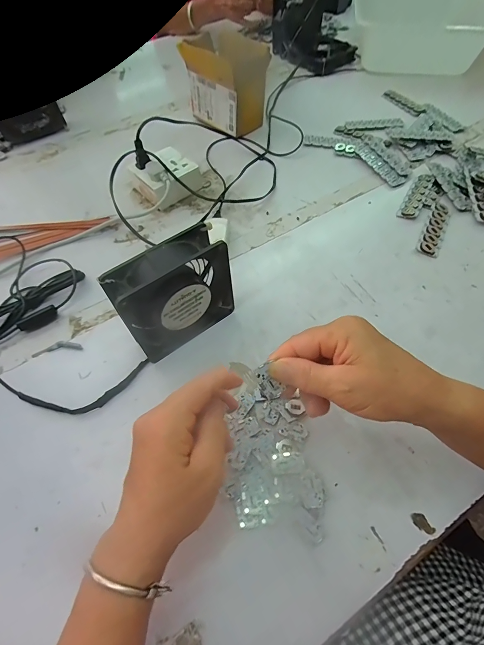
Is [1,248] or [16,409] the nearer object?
[16,409]

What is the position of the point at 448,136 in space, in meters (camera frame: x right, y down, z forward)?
(0.361, -0.325, 0.576)

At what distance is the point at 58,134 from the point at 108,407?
2.023 ft

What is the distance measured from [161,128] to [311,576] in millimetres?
656

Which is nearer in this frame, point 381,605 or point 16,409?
point 381,605

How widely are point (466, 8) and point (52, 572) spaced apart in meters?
1.174

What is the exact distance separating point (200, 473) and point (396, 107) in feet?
2.505

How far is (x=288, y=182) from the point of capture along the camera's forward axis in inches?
21.83

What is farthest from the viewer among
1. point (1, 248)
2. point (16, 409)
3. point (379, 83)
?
point (379, 83)

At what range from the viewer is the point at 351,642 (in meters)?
0.252

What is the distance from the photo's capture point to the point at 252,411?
1.112ft

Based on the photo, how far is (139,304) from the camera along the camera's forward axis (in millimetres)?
316

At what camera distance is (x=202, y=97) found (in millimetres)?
626

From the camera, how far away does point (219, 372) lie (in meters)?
0.246

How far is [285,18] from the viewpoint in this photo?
0.776 m

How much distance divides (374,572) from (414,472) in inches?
3.59

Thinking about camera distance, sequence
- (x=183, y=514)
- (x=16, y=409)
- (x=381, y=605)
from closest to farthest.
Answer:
1. (x=183, y=514)
2. (x=381, y=605)
3. (x=16, y=409)

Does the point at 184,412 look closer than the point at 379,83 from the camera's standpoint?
Yes

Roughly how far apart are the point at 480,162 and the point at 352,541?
58.6cm

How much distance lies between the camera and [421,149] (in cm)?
57.6

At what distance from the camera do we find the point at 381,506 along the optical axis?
0.290m

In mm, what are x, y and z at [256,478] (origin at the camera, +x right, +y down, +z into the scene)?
(13, 142, 299)

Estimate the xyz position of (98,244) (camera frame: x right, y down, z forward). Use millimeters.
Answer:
(-214, -117, 491)
